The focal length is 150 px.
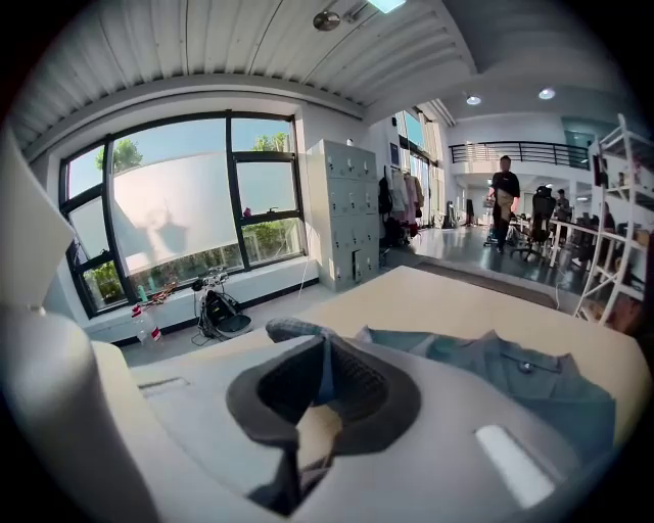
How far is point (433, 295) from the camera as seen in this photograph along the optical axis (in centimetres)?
40.3

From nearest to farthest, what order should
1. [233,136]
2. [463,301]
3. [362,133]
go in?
[463,301] < [233,136] < [362,133]

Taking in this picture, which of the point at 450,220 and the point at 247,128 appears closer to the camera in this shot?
the point at 247,128

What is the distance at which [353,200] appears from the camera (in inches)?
71.68

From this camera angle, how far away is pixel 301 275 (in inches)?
83.99

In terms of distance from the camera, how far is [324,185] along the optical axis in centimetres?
161.3

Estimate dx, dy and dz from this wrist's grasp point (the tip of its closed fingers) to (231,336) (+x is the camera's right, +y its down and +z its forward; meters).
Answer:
(-0.873, 0.627, 1.058)

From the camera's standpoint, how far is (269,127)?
168.2 cm

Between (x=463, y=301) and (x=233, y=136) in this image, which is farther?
(x=233, y=136)

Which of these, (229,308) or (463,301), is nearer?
(463,301)

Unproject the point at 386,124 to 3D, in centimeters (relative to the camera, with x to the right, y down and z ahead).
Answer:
(122.1, -290.8, 248.7)

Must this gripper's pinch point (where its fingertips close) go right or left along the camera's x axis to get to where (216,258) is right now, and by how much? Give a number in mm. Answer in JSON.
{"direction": "left", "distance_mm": 1450}

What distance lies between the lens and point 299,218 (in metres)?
2.23

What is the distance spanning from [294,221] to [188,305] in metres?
1.79

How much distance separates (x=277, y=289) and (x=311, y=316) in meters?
1.72

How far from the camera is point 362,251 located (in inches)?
82.16

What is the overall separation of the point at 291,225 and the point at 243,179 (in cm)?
92.9

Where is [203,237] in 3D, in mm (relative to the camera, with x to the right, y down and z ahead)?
(-1555, -295, 1585)

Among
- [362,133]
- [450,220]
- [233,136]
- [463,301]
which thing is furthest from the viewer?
[450,220]

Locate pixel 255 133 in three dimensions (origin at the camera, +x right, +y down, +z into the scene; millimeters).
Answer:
(-995, -1746, 1611)

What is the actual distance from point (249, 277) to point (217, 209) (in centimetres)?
94.8

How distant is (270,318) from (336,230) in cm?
124.3

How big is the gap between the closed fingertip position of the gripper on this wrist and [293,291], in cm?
207.5

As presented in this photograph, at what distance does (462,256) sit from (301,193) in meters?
2.74

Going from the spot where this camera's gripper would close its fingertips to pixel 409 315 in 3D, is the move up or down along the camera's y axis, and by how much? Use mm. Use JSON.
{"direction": "down", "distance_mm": 80}

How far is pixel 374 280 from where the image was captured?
1.772 feet

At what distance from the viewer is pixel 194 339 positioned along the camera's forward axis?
3.838 ft
